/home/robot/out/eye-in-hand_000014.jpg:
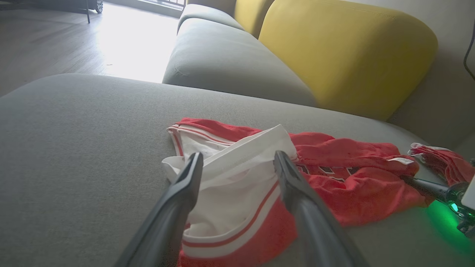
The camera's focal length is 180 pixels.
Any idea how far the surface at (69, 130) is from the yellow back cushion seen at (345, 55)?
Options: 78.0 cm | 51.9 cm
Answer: 78.0 cm
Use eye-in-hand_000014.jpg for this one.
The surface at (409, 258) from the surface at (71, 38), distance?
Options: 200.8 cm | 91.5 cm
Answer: 200.8 cm
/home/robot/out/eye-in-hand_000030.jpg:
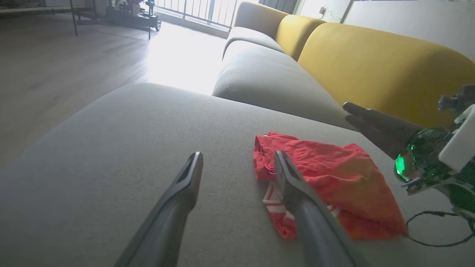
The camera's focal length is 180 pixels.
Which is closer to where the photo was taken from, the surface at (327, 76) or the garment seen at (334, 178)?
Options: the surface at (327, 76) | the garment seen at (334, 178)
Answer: the garment seen at (334, 178)
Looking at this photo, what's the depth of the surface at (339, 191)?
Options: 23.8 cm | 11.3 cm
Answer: 23.8 cm
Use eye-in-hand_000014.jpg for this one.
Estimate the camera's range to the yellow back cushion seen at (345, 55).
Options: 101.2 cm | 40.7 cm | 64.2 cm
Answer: 64.2 cm
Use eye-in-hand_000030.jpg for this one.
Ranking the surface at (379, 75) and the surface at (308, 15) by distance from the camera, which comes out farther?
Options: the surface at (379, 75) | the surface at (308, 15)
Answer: the surface at (308, 15)
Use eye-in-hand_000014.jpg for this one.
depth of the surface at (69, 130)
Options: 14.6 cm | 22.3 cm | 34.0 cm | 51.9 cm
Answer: 22.3 cm
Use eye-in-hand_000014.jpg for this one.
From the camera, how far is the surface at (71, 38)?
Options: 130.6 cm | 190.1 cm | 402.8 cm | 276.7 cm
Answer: 130.6 cm
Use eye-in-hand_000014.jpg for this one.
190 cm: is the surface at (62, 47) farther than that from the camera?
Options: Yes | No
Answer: No
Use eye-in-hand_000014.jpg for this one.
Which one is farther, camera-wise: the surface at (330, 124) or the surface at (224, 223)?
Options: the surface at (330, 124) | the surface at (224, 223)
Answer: the surface at (330, 124)
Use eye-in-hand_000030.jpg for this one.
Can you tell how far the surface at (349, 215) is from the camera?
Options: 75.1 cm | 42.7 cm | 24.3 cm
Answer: 24.3 cm
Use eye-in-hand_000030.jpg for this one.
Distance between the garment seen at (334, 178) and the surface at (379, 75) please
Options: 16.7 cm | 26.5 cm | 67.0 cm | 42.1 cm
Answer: 67.0 cm
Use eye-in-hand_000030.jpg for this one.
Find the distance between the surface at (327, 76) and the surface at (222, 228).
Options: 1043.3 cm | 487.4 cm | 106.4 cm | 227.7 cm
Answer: 106.4 cm
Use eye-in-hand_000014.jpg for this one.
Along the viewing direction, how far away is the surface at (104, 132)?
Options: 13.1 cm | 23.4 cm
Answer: 23.4 cm
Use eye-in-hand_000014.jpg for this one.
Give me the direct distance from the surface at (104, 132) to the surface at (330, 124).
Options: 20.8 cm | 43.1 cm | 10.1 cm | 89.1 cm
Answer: 43.1 cm
